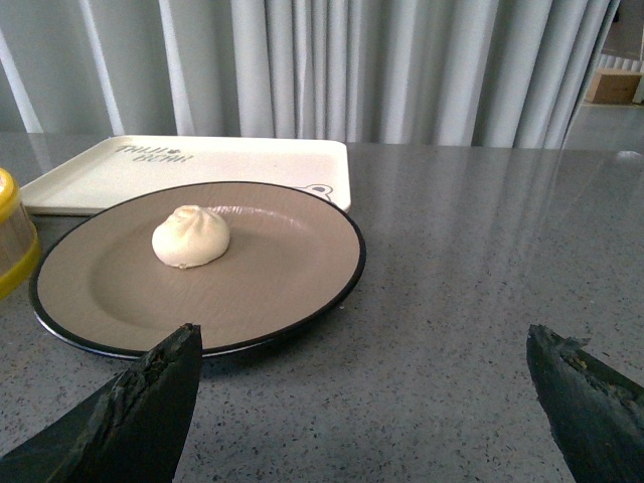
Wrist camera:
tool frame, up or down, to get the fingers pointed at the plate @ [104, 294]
Down.

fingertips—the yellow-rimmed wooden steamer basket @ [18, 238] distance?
About 339 millimetres.

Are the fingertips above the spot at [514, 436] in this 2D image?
Yes.

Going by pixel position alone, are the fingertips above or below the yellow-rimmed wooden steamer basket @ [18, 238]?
Below.

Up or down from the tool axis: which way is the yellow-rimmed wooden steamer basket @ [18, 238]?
Down.

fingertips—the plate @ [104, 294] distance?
About 223 millimetres.

